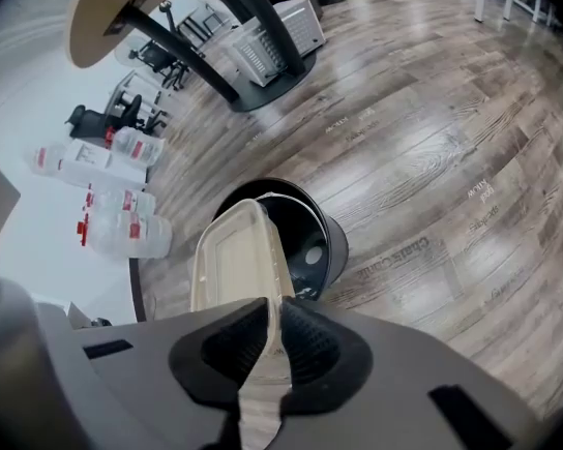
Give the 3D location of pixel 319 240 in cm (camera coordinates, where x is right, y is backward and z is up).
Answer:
(10.3, -42.4, -4.2)

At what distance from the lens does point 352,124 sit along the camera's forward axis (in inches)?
17.84

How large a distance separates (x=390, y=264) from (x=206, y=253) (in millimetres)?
425

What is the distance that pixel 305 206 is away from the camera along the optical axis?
0.23 metres

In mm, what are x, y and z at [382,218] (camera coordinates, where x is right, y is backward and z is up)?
(272, -389, 16)

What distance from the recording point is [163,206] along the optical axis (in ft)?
3.23

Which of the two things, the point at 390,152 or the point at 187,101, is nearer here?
the point at 390,152

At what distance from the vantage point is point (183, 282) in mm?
738

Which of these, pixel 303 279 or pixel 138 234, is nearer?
pixel 303 279

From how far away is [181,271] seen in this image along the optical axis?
0.76 m

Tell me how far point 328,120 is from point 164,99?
10.869 feet

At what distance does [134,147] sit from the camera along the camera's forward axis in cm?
103.3

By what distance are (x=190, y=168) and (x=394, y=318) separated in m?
1.18

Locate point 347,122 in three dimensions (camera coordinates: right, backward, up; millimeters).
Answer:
(228, -462, 347)

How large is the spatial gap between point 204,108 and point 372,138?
1.20 meters

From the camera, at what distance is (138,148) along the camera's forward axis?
3.495ft

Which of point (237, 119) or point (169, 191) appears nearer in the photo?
point (237, 119)

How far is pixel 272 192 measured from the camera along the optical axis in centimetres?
25.8

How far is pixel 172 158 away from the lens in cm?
105.4

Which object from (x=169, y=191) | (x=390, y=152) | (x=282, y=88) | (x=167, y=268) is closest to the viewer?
(x=390, y=152)

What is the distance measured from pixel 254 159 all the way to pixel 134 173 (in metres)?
1.53

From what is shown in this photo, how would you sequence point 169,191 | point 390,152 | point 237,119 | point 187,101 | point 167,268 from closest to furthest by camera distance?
point 390,152 < point 237,119 < point 167,268 < point 169,191 < point 187,101

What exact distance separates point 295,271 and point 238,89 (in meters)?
1.07
